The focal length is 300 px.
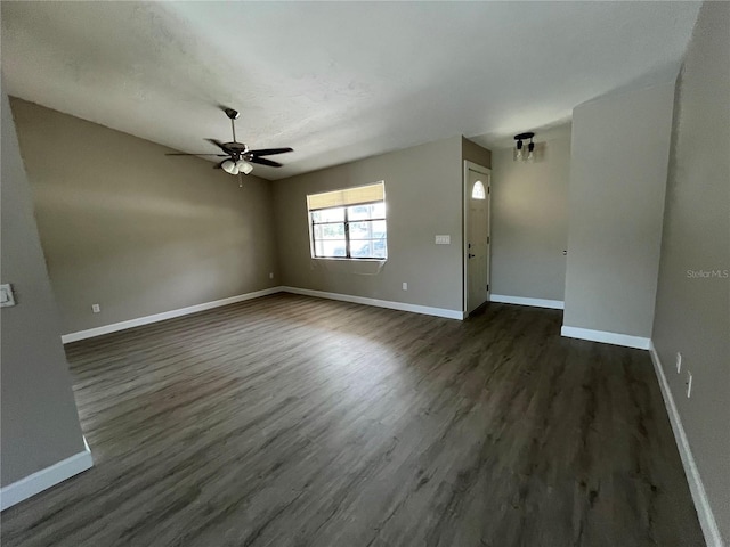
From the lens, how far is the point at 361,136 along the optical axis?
4238mm

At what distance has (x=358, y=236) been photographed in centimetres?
562

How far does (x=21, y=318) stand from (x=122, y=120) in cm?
393

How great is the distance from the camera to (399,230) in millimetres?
4930

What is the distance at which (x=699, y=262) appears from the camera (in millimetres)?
1711

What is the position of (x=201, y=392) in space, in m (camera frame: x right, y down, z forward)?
(-1.51, 1.10, 2.76)

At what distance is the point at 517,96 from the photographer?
308 centimetres

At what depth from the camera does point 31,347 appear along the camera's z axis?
1660mm

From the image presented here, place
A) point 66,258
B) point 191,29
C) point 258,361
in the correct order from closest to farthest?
point 191,29 → point 258,361 → point 66,258

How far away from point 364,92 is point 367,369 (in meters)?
2.86

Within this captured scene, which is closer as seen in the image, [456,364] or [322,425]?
[322,425]

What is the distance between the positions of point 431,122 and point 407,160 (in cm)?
94

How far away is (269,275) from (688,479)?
22.4 feet

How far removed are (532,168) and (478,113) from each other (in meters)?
1.71

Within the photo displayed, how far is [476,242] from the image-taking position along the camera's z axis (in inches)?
185

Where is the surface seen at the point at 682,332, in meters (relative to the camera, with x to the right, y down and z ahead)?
(2.09, 0.39, 1.97)

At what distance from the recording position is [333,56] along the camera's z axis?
256 cm

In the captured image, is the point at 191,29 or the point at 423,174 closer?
the point at 191,29

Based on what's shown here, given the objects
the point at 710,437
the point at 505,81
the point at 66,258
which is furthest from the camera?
the point at 66,258

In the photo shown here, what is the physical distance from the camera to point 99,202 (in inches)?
180

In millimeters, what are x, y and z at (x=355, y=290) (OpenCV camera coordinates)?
(-188, 320, 5805)

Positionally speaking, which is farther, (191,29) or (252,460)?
(191,29)

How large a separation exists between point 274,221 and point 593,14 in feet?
20.5
